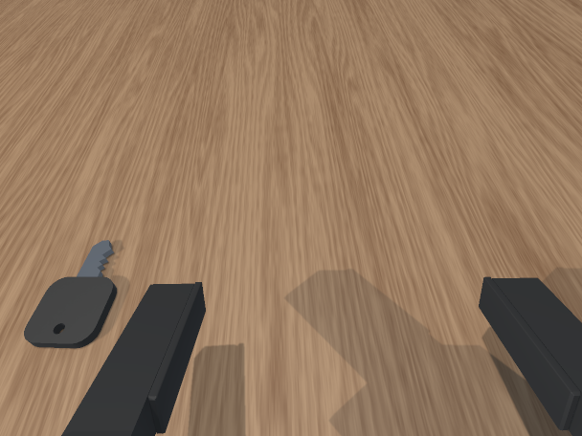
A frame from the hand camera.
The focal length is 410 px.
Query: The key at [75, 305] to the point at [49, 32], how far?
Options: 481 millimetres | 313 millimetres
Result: 313 millimetres
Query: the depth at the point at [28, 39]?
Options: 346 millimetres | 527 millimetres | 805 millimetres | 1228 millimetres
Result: 346 millimetres
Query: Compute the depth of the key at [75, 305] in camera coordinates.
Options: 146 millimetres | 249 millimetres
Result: 146 millimetres
